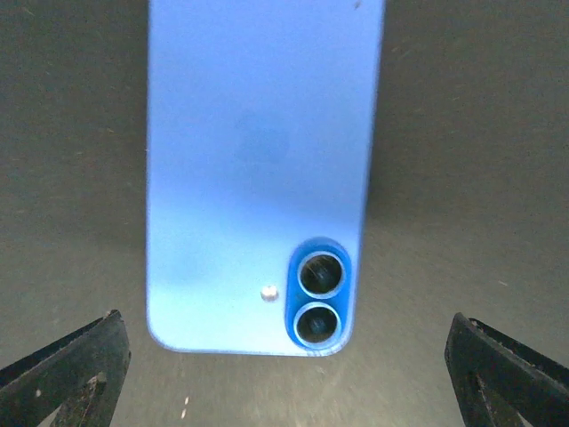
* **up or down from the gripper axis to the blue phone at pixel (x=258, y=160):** up
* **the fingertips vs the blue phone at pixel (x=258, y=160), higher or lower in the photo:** lower
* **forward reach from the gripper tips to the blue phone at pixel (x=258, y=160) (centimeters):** 3.1
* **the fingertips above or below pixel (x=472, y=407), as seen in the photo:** above
